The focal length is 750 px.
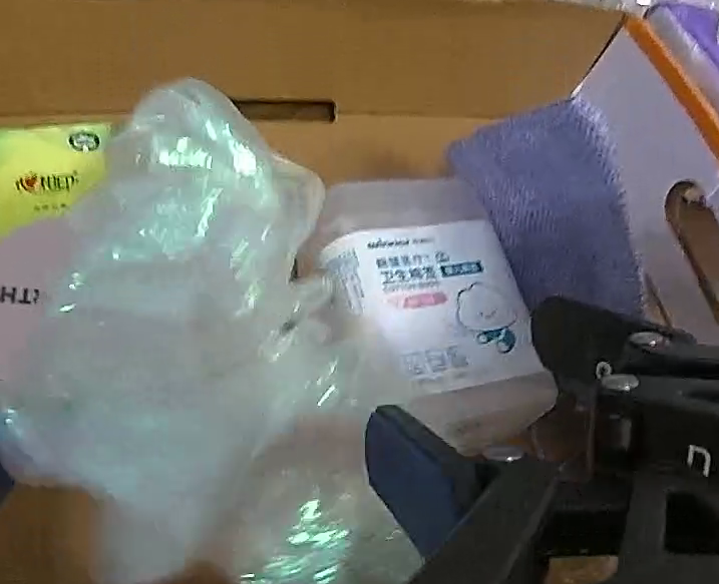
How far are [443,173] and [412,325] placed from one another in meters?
0.121

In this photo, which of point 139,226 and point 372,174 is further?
point 372,174

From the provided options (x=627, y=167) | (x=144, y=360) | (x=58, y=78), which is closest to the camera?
(x=144, y=360)

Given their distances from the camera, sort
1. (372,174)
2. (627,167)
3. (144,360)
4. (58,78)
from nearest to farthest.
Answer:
(144,360) < (58,78) < (372,174) < (627,167)

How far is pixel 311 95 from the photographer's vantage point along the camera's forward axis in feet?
0.996

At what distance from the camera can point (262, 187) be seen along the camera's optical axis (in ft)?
0.545

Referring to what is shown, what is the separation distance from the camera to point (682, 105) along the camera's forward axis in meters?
0.297

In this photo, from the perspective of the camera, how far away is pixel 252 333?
152 millimetres

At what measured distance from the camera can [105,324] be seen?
0.457 feet

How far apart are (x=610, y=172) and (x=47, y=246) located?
14.9 cm

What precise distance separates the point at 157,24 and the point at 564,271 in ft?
0.538

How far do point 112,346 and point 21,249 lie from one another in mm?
63

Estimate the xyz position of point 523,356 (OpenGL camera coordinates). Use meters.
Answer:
(0.050, -0.020, -0.223)

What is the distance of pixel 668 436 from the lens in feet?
0.371

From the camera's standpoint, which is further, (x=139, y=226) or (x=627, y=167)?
(x=627, y=167)

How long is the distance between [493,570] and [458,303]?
0.151 m

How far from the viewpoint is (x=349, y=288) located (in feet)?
0.727

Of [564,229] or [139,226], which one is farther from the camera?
[564,229]

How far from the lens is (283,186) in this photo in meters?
0.171

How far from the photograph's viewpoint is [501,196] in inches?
9.43

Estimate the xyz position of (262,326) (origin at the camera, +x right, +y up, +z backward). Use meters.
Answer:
(-0.020, -0.007, -0.154)

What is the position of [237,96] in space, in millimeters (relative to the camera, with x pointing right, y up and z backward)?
(-48, 79, -293)
